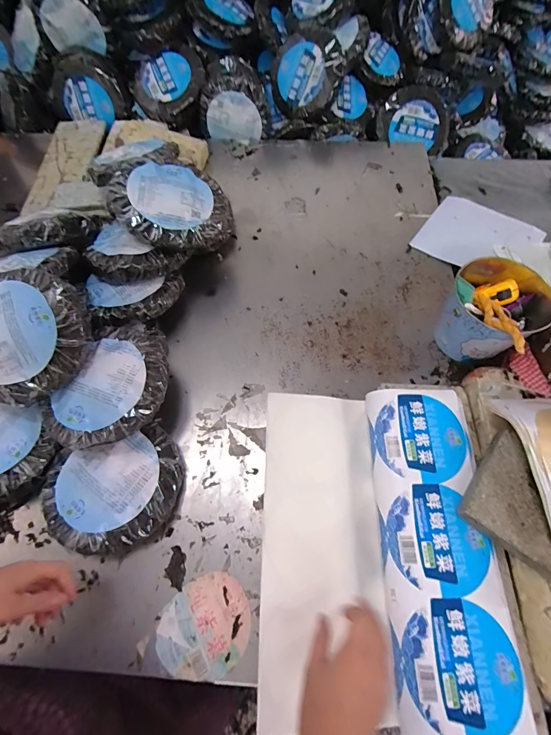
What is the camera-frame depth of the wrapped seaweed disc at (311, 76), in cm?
92.9
